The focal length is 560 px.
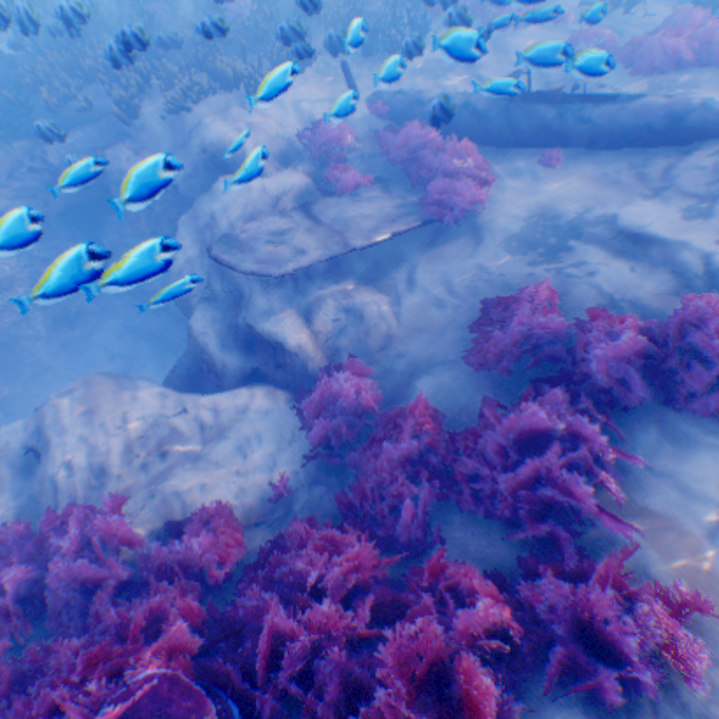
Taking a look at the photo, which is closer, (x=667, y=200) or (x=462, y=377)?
(x=462, y=377)

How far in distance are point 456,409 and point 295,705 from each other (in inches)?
146

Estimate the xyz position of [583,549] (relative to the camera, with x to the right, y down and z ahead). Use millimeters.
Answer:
(1936, 1633, 5513)

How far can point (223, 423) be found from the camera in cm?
834

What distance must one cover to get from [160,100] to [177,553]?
36.4 ft

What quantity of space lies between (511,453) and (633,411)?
1377 mm

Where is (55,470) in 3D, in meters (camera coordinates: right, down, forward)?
(-4.50, 1.61, 8.07)

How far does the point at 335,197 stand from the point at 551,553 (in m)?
6.99

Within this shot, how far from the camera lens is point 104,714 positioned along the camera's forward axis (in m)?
4.05

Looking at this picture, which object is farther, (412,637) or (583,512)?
(583,512)

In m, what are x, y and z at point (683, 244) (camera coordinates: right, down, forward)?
(4.05, -1.51, 7.49)

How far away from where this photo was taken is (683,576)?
5.12 m

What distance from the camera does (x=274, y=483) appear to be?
741 cm

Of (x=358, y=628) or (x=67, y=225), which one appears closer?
(x=358, y=628)

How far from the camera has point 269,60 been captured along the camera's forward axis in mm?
13898

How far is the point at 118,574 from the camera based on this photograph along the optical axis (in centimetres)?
609

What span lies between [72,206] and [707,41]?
14675 millimetres

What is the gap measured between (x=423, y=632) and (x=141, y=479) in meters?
4.94

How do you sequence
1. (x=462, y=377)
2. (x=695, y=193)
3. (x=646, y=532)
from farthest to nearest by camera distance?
(x=695, y=193)
(x=462, y=377)
(x=646, y=532)

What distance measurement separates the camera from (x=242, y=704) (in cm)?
461

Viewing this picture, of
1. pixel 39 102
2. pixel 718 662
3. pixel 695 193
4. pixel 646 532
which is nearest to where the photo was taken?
pixel 718 662

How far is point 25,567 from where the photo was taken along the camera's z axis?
6.22 m

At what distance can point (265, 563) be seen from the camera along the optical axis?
216 inches
